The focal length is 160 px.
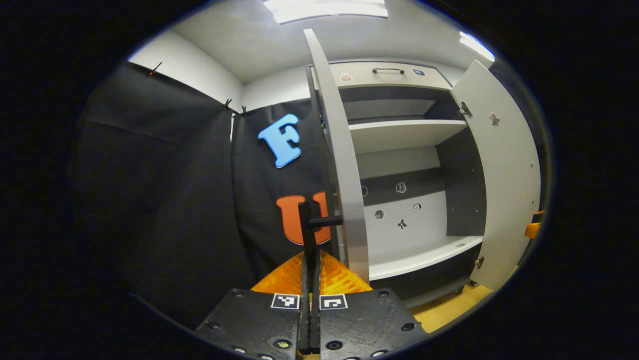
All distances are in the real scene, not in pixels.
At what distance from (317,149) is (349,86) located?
0.43m

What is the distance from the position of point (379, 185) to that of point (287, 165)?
44.3cm

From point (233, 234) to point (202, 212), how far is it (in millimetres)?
200

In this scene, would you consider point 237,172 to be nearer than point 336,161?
No

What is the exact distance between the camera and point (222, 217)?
22.49 inches

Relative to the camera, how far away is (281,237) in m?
0.71

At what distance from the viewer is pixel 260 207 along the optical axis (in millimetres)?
721

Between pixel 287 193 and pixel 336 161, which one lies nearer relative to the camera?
pixel 336 161

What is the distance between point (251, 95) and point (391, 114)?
142.3 cm

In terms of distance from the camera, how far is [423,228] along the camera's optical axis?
0.54 meters

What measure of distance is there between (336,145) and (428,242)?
693 mm

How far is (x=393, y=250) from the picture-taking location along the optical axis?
55.0cm

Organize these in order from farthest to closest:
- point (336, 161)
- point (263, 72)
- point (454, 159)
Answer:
point (263, 72), point (454, 159), point (336, 161)

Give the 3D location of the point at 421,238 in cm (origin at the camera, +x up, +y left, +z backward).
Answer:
(-26.9, -43.5, -53.5)

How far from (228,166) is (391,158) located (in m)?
0.73

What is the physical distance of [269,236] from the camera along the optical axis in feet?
2.32

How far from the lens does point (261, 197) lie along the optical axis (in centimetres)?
73.2

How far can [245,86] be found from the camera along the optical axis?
1339 mm

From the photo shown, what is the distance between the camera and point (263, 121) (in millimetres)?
818

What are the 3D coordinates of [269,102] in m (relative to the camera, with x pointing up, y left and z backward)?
(0.832, 0.444, -1.250)

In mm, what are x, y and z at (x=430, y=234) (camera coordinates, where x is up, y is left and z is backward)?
(-254, -481, -530)

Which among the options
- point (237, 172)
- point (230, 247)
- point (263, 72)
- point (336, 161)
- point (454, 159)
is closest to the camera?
point (336, 161)

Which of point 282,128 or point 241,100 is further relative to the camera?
point 241,100
